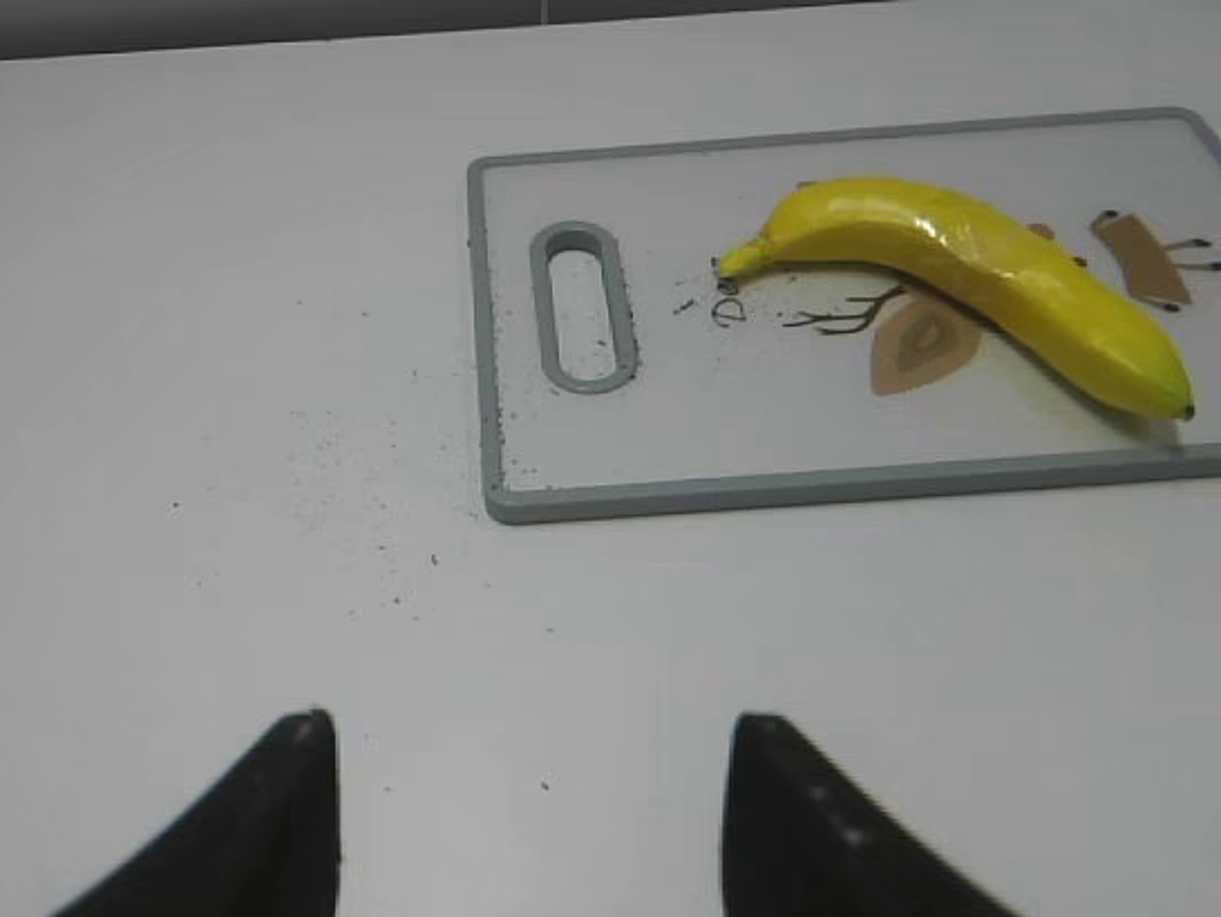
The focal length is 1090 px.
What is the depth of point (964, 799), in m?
0.335
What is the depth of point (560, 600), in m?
0.393
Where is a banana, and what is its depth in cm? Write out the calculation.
Location: (976, 271)
Opposite edges: (772, 215), (1176, 346)
Span in pixels = sqrt((1176 - 772)^2 + (346 - 215)^2) = 425 px
Physical span ≈ 16.2 cm
Depth = focal length * physical span / span in pixels = 1090 * 16.2 / 425 = 41.5 cm
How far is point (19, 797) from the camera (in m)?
0.361
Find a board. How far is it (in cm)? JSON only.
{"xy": [685, 481], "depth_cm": 41.8}
